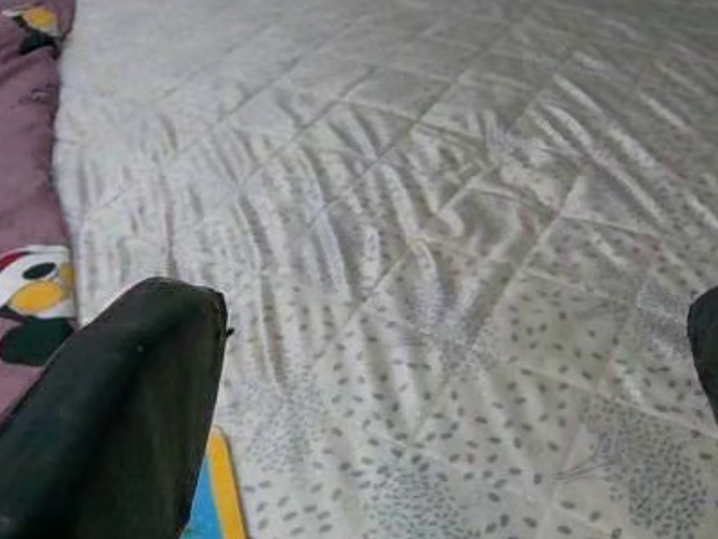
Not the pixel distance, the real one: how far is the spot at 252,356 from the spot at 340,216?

Somewhere around 17 centimetres.

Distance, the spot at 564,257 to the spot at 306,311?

roughly 22 centimetres

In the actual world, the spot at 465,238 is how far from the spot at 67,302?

Estimated: 33 centimetres.

